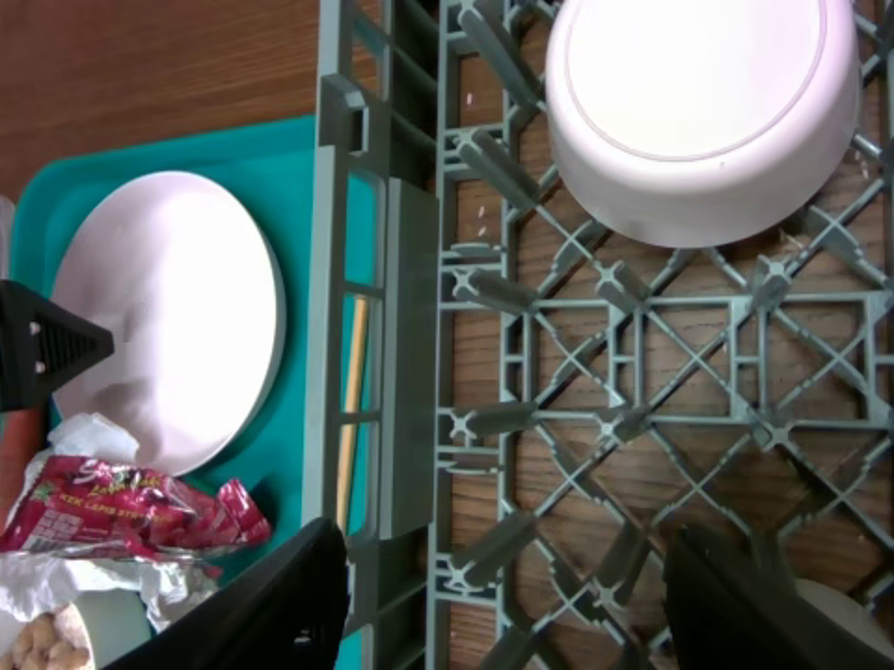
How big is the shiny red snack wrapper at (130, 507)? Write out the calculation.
Actual size: about 12.5 cm
Edge pixels: (18, 505), (260, 511)
Apparent size = sqrt((260 - 18)^2 + (511 - 505)^2) = 242 px
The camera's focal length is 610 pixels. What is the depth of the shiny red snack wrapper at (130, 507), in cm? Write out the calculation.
Depth = focal length * actual size / apparent size = 610 * 12.5 / 242 = 31.5 cm
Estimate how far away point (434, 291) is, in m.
0.301
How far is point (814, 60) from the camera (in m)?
0.180
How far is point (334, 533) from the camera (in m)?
0.089
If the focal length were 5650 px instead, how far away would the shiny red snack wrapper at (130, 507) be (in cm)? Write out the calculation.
Depth = focal length * actual size / apparent size = 5650 * 12.5 / 242 = 291.8 cm
